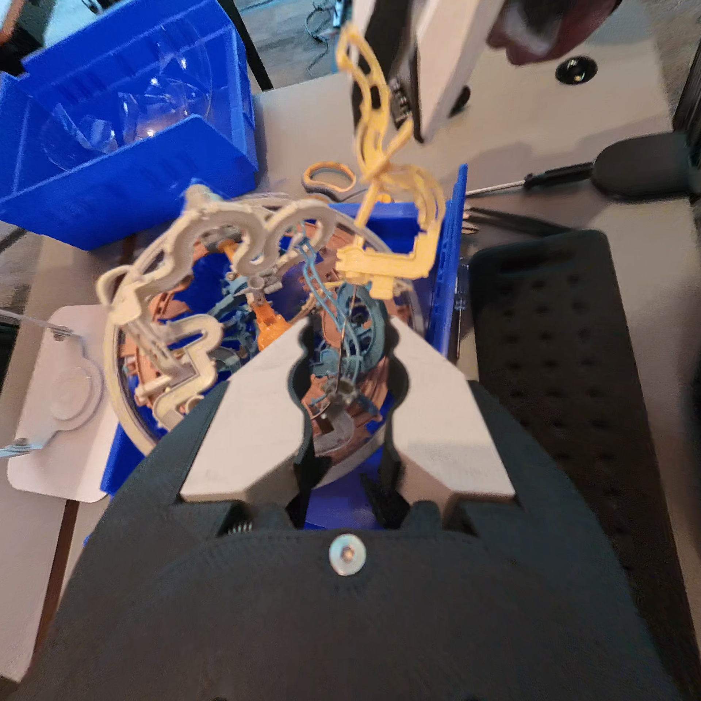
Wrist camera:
the spot at (534, 57) or the spot at (501, 56) nearer to camera
In the comparison between the spot at (534, 57) and the spot at (501, 56), the closer to the camera is the spot at (534, 57).
the spot at (536, 128) or the spot at (286, 48) nearer to camera
In the comparison between the spot at (536, 128) and the spot at (286, 48), the closer to the camera is the spot at (536, 128).
the camera and the spot at (114, 449) less than 140 millimeters apart?
no
